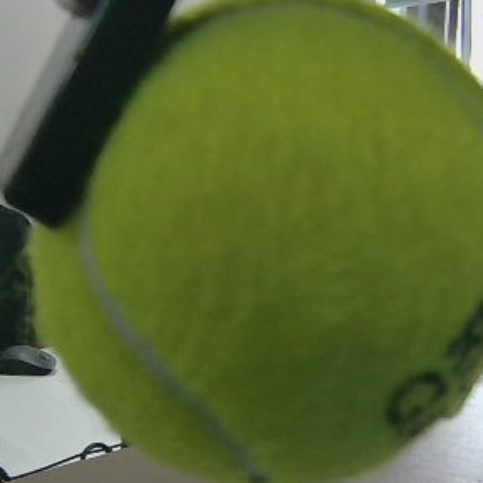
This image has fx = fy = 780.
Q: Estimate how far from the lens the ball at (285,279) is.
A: 13.6 centimeters
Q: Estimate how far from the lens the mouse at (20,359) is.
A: 129.6 centimeters
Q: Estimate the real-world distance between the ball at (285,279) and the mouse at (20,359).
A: 120.4 centimeters
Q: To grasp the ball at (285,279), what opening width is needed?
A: 8.5 centimeters
